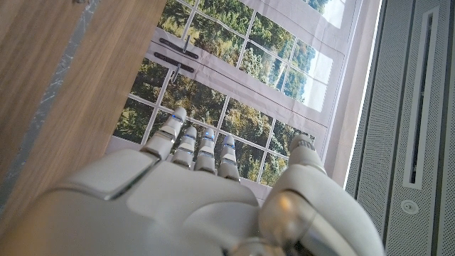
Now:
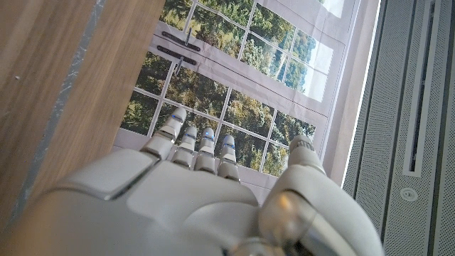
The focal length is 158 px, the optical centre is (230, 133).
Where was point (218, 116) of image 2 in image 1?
[215, 125]
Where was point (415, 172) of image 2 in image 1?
[416, 184]
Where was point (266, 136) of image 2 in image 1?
[264, 146]
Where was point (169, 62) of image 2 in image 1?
[166, 69]
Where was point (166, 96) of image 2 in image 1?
[162, 103]
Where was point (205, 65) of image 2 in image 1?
[202, 73]
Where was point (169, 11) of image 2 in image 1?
[168, 18]
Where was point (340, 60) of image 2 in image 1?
[339, 70]
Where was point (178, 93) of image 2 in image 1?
[175, 101]
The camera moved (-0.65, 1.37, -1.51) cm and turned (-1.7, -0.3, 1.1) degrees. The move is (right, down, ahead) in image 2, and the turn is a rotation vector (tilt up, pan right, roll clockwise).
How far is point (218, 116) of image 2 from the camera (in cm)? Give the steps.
In image 1: (215, 125)
Lens distortion: small
With the camera's turn undone = (215, 125) rotated by (1.7, 0.3, -1.1) degrees = (216, 121)
Disparity in y = 121 - 116 = 5 px, too small to triangulate
Depth ≈ 54.2 cm
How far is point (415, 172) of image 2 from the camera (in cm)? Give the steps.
In image 1: (416, 184)
Lens distortion: small
With the camera's turn undone = (416, 184) rotated by (1.7, 0.3, -1.1) degrees = (417, 176)
Disparity in y = 176 - 172 = 4 px, too small to triangulate
Depth ≈ 98.6 cm
